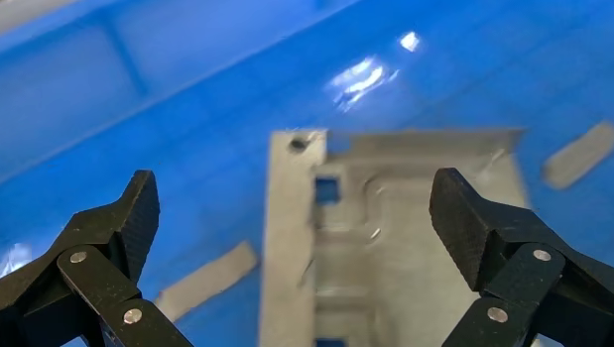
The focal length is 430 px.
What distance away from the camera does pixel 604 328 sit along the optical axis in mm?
104

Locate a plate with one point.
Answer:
[386,239]

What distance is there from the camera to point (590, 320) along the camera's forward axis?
0.10m

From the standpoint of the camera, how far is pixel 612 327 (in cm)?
10.2

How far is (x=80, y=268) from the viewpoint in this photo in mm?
98

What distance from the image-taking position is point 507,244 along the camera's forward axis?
118mm
